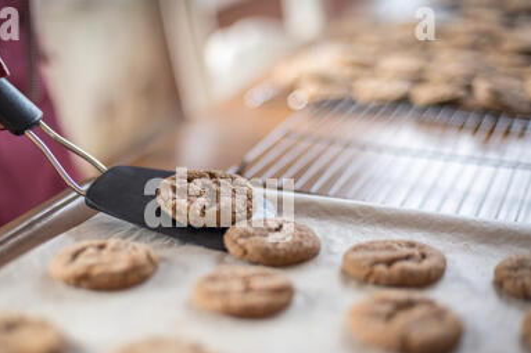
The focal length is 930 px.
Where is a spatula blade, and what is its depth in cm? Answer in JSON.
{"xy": [140, 202], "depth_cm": 61.7}
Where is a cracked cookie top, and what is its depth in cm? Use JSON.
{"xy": [405, 324], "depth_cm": 50.3}
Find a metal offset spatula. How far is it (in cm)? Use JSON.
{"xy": [107, 187], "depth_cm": 62.4}
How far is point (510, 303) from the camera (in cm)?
53.5
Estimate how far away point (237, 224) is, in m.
0.597
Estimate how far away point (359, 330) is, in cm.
50.6
